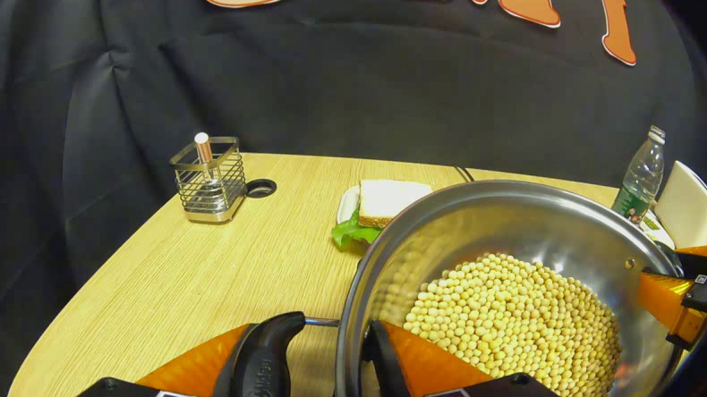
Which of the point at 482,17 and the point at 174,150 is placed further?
the point at 174,150

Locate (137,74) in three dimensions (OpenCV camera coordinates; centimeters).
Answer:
(-50.9, -35.2, 48.6)

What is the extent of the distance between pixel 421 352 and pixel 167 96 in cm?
73.0

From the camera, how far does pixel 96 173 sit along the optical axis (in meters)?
0.46

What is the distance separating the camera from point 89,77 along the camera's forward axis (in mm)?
388

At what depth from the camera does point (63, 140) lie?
35.9cm

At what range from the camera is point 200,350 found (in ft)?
0.31

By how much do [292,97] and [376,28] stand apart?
0.764ft

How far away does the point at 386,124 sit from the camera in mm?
556

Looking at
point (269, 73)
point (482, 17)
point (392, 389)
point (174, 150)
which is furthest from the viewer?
point (174, 150)

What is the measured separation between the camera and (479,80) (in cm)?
46.6

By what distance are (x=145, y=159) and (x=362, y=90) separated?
0.59m

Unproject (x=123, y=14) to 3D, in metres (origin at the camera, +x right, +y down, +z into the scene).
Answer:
(-0.515, -0.513, 0.369)

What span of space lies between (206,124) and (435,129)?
51.3cm

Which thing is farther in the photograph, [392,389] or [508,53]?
[508,53]

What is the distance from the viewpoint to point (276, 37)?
1.487ft

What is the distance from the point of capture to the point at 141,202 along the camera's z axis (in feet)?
2.00

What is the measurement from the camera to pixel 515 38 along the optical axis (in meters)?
0.39

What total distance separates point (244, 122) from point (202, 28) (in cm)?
26.7

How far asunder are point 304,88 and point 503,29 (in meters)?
0.42

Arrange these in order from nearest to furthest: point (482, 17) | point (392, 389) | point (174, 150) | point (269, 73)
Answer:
point (392, 389) → point (482, 17) → point (269, 73) → point (174, 150)

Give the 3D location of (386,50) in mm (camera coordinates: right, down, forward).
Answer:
(71, -306, 460)
